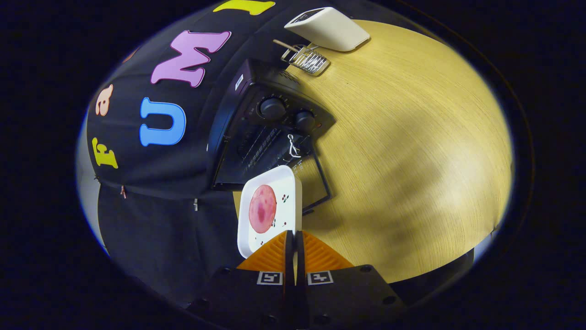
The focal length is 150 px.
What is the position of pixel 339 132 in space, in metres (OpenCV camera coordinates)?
(0.088, -0.089, 0.287)

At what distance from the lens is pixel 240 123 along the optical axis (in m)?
0.213

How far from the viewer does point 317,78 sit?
34.7cm

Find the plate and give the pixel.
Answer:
[286, 185]

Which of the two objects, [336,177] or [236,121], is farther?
[336,177]

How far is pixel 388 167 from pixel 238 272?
24.3 centimetres

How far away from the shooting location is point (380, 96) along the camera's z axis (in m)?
0.214

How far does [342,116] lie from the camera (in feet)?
0.932

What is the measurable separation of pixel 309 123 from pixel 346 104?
113mm

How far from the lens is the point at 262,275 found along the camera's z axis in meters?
0.063

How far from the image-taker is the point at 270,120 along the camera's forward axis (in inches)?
8.89

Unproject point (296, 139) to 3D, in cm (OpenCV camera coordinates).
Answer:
(0.1, -7.5, 30.1)

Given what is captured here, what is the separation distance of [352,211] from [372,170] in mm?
92

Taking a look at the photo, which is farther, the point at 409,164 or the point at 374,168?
the point at 374,168

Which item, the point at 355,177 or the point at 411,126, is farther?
the point at 355,177

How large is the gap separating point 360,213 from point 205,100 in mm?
814

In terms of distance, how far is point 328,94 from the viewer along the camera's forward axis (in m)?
0.314

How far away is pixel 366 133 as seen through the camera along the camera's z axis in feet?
0.788
